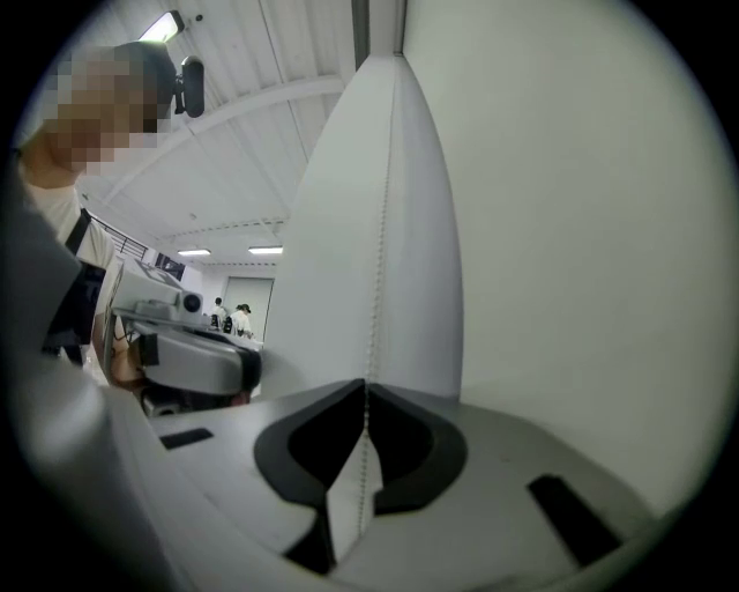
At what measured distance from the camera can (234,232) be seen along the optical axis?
2.562 meters

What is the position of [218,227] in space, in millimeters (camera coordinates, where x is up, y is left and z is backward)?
(1236, 2807, -2517)

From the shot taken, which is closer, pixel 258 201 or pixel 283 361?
pixel 283 361

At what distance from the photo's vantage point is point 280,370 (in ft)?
0.359

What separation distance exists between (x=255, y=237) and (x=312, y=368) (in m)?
3.482

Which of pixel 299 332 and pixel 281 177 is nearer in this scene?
pixel 299 332

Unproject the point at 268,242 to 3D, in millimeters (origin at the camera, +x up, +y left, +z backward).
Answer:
(967, 1905, -2932)

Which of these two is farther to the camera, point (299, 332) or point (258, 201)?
point (258, 201)

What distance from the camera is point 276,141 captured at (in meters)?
1.212

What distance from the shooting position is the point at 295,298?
0.123 metres

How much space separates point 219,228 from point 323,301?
3897 millimetres

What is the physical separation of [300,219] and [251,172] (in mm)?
2318

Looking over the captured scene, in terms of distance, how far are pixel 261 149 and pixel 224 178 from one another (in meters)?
0.758

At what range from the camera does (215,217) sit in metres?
2.241

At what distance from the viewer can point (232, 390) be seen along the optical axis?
0.204ft

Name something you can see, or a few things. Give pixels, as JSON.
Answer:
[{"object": "white ribbed ceiling", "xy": [237, 139]}, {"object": "bead chain", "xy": [382, 231]}]

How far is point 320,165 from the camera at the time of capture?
161 millimetres

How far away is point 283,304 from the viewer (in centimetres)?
12.2
